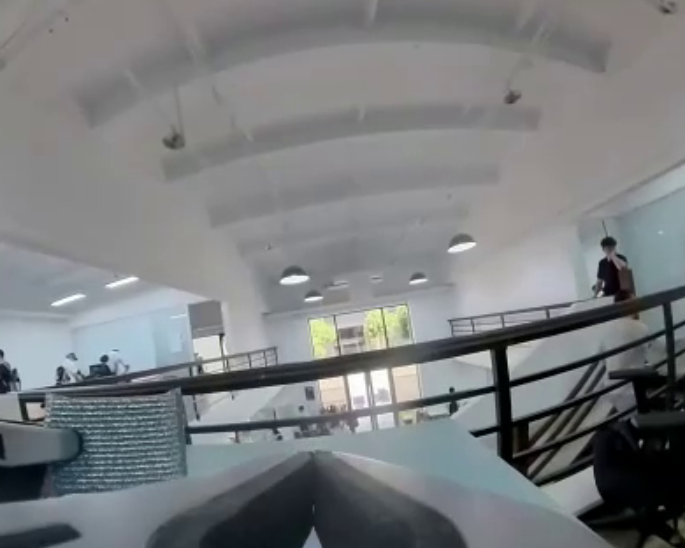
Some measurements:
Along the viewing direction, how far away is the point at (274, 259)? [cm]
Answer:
Approximately 635 cm.
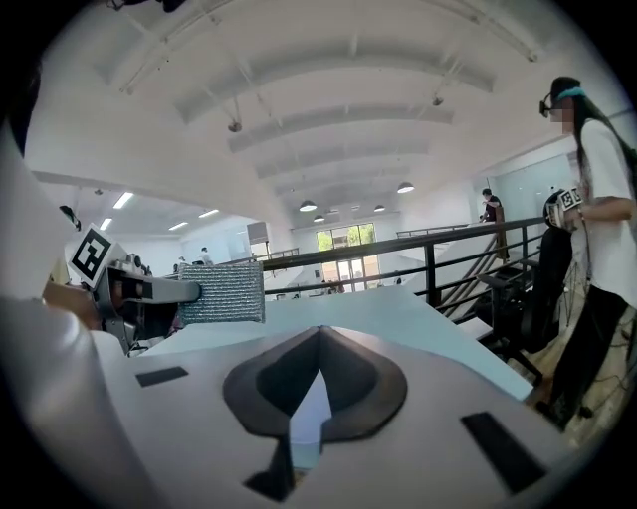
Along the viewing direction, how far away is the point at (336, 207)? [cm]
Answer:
Approximately 641 cm.
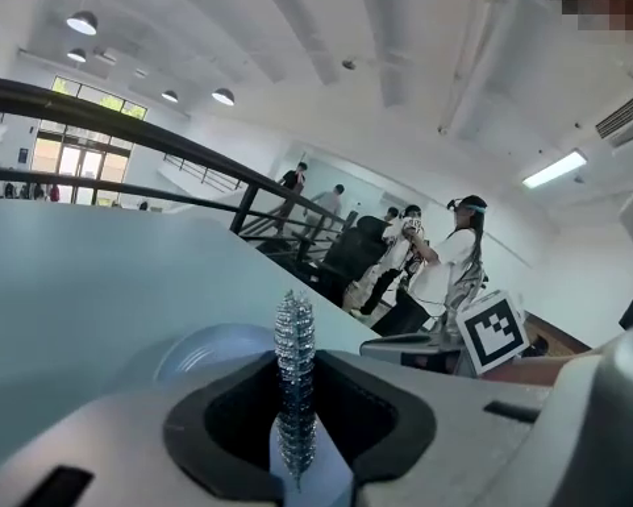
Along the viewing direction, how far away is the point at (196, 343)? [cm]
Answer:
Approximately 21 cm.
